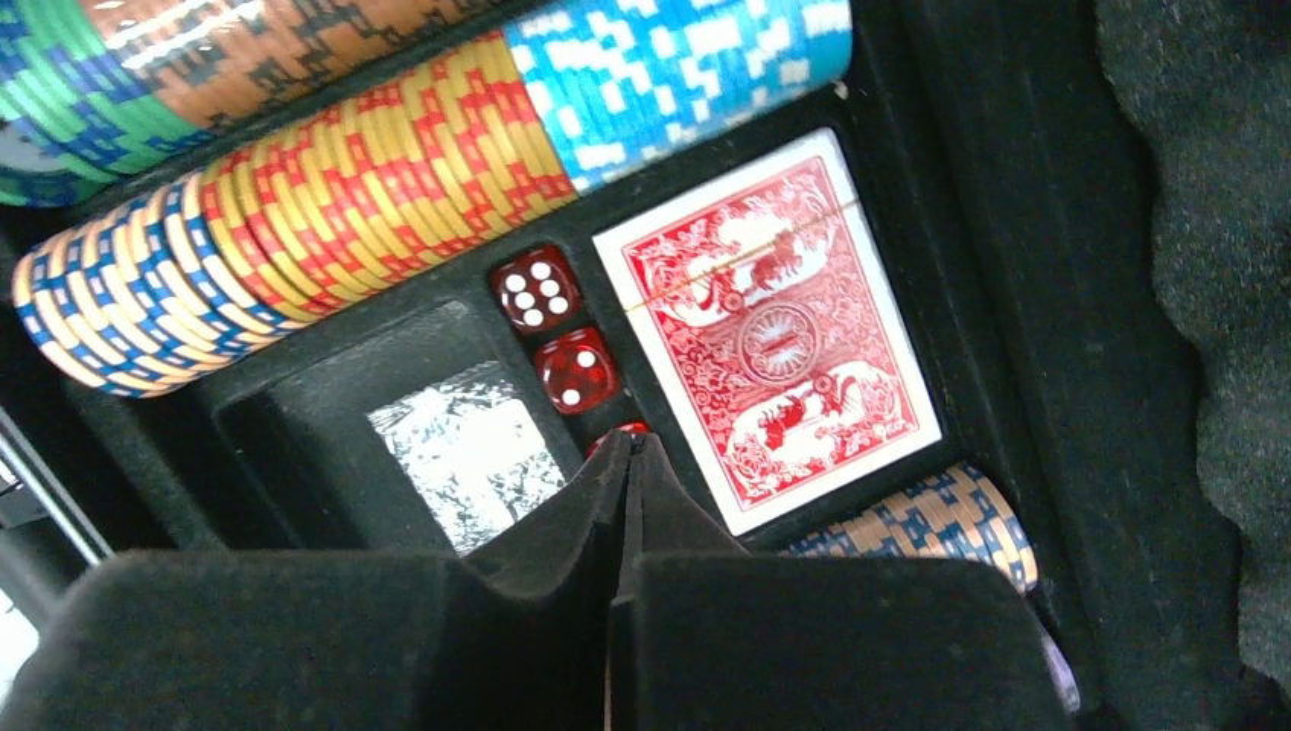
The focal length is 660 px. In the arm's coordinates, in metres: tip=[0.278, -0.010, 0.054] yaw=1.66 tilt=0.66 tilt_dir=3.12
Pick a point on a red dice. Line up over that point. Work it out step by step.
Red dice: at (576, 370)
Going straight down, the gripper lands at: (627, 408)
Offset right in the picture ≈ -0.013 m
Offset up in the picture ≈ 0.012 m
Picture right, in the arm's axes = (cos(yaw), sin(yaw)) = (cos(1.66), sin(1.66)) = (-0.089, 0.996)
Picture up, in the arm's axes = (-sin(yaw), cos(yaw)) = (-0.996, -0.089)
Move = offset right × picture right + offset up × picture up = -0.013 × (-0.089, 0.996) + 0.012 × (-0.996, -0.089) = (-0.011, -0.014) m
Goal = tip + move = (0.278, -0.010) + (-0.011, -0.014) = (0.267, -0.024) m
Length of the move = √((-0.011)² + (-0.014)²) = 0.018 m
Lined up to begin with (within 0.02 m)? 0.018 < 0.02, so yes
